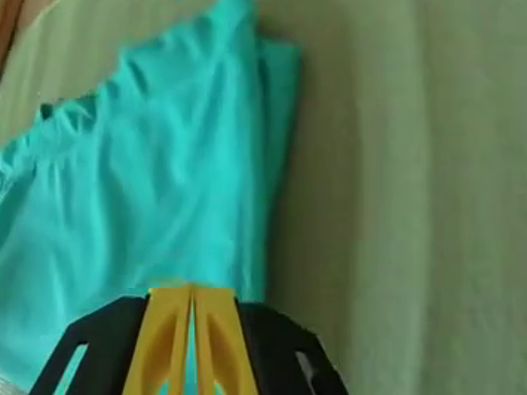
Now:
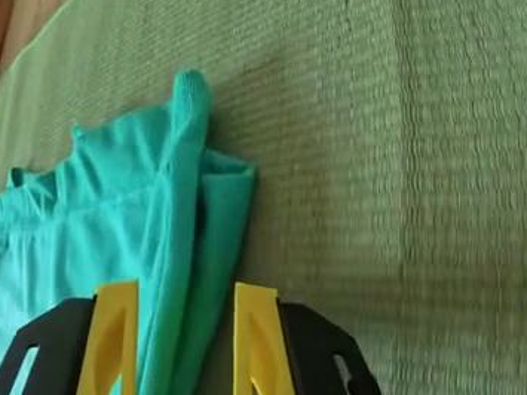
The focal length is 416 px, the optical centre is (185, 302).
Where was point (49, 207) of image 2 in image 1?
[87, 124]
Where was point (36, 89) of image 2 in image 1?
[64, 37]
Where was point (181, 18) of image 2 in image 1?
out of view
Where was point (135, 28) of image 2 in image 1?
out of view
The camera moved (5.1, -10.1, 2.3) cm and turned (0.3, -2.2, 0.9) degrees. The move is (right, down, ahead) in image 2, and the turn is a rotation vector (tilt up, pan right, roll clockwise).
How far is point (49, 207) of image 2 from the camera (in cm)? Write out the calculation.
Same point in image 1: (87, 124)
Lens distortion: too large to triangulate
Depth by eye ≈ 45.4 cm
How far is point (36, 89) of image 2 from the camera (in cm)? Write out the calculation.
Same point in image 1: (64, 37)
Lens distortion: too large to triangulate
Depth by eye ≈ 59.5 cm
